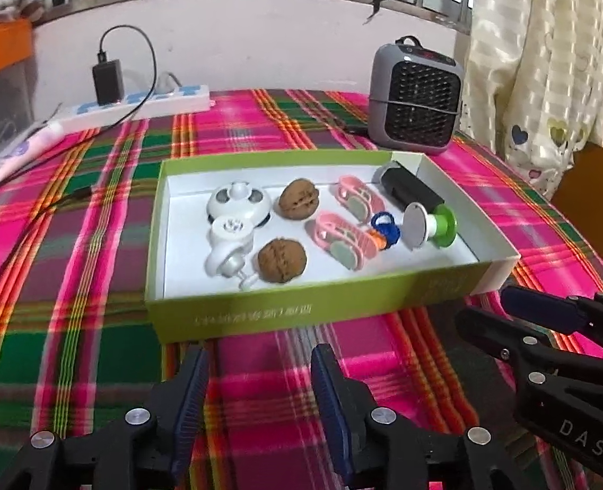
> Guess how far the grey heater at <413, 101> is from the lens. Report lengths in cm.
33.7 cm
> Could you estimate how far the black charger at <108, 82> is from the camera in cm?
37.1 cm
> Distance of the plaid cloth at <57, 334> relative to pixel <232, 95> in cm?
47.5 cm
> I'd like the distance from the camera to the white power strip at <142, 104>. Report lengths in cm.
39.3 cm
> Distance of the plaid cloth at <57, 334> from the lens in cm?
14.7 cm
